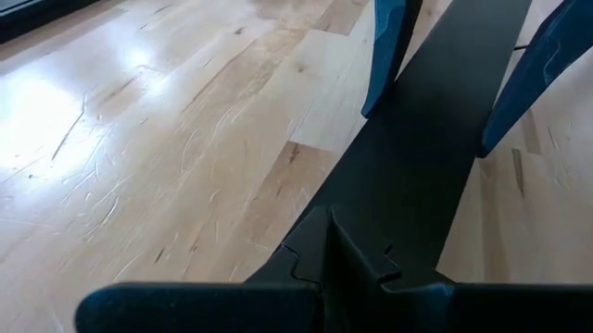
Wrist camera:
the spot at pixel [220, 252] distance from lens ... 14 cm.
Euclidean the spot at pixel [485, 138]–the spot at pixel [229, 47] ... 23 cm.
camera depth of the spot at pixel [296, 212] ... 16 cm.
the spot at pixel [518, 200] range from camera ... 17 cm.
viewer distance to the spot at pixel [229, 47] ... 27 cm.
